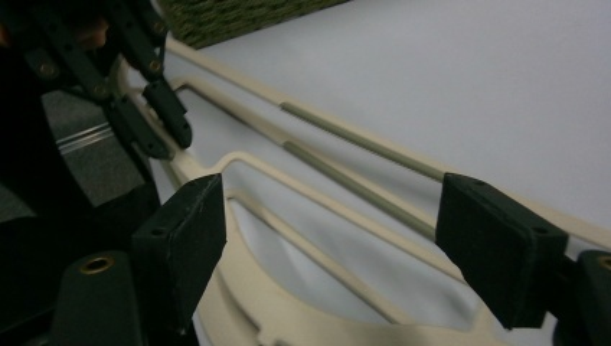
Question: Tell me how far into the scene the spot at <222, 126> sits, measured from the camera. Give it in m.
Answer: 0.249 meters

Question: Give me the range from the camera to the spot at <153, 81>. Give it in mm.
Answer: 178 millimeters

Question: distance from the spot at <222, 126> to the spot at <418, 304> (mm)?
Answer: 185 millimeters

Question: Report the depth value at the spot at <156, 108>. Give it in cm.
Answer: 17.6 centimeters

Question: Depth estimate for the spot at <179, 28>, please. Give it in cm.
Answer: 30.3 centimeters

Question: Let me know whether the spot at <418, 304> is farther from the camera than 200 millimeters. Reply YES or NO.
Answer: NO

